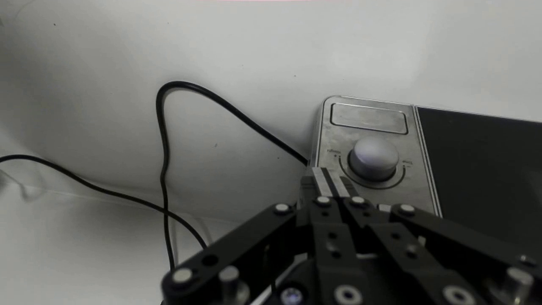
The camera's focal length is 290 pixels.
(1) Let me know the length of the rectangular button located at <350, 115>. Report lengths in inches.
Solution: 2.3 in
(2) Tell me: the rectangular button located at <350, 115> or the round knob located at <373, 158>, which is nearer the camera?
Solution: The round knob
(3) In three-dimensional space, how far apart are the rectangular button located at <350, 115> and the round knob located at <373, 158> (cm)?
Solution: 5.6 cm
